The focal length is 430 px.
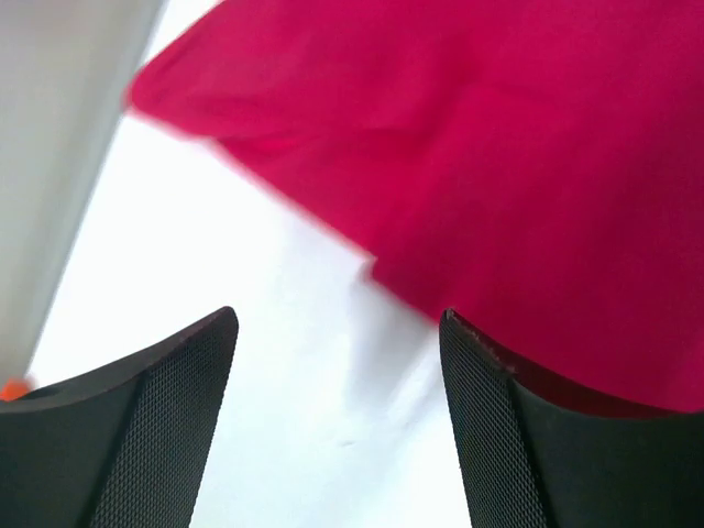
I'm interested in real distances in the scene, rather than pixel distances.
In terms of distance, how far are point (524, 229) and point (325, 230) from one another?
0.100 metres

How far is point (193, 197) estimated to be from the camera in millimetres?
283

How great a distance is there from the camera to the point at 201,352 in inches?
4.44

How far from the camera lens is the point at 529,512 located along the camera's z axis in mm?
73

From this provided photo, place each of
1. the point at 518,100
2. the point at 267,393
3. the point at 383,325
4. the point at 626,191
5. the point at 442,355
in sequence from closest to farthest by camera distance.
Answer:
the point at 442,355 < the point at 626,191 < the point at 518,100 < the point at 383,325 < the point at 267,393

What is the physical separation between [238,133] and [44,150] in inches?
6.98

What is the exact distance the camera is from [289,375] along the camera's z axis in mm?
240

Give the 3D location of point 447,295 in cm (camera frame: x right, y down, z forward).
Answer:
(4.4, 1.2, 19.8)

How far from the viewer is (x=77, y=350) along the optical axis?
343mm

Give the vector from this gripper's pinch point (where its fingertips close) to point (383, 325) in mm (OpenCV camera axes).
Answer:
(22, 11, 64)

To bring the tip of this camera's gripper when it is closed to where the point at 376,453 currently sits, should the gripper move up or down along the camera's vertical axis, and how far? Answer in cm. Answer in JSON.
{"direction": "down", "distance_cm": 7.5}

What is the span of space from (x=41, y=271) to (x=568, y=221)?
40.3 cm

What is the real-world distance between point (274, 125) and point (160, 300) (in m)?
0.144

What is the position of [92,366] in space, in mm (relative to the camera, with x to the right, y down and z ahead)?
(-201, 77, 332)

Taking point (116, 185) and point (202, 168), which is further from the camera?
point (116, 185)

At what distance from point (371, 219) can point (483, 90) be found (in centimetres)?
7.8

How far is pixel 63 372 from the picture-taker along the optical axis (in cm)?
35.2

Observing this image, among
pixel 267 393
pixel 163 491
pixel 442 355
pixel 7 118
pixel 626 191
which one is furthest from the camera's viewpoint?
pixel 7 118

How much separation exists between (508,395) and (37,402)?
0.081 meters

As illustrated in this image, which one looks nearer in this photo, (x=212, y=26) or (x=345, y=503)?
(x=345, y=503)

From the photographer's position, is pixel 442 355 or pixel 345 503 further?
pixel 345 503

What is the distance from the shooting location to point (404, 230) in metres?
0.210

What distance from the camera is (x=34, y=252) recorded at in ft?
1.170

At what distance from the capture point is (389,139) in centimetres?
21.5

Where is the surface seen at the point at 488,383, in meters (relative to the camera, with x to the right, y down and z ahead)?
(0.028, 0.024, 0.090)

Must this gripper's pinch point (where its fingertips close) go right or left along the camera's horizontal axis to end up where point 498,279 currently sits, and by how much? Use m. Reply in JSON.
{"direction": "right", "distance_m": 0.070}

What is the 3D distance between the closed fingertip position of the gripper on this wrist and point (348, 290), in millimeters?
75
